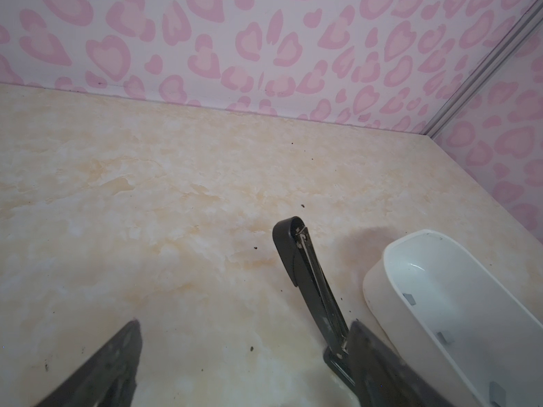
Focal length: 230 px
left or right of the gripper, the white tub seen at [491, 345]?
right
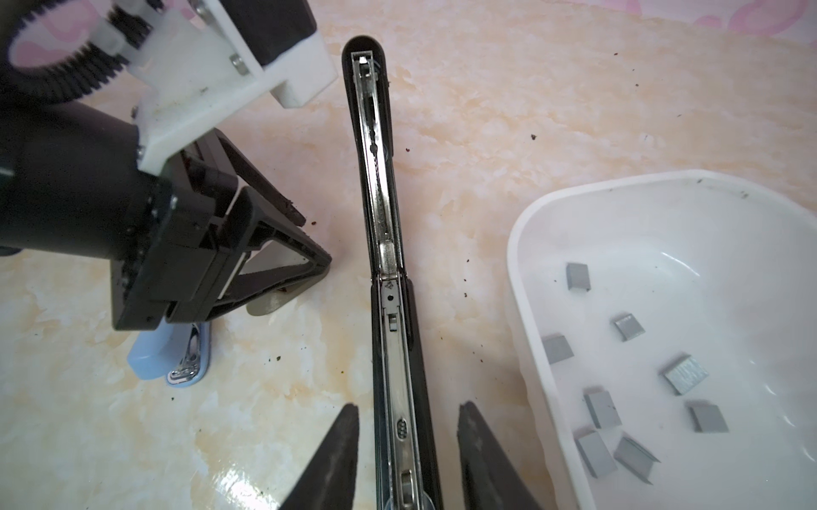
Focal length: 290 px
left or right of the gripper, the white tray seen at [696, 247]?
right
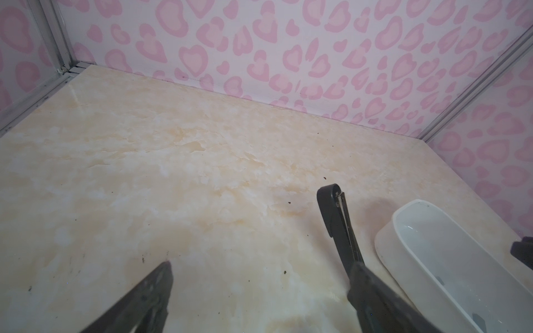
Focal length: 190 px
left or right of the gripper, the white tray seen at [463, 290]?
right
